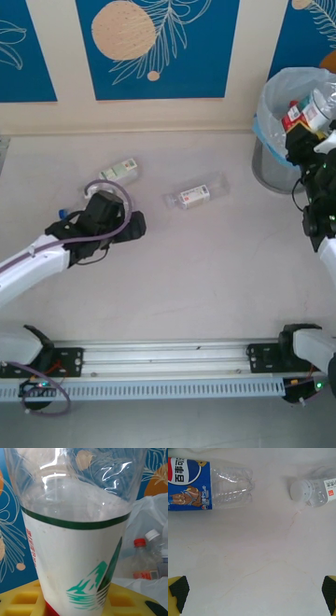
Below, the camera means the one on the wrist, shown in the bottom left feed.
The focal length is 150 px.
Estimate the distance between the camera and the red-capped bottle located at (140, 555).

41.0cm.

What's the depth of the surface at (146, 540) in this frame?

41.0cm.

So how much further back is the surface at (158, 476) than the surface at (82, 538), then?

39.0cm.

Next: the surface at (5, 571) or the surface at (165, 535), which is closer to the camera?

The surface at (165, 535).

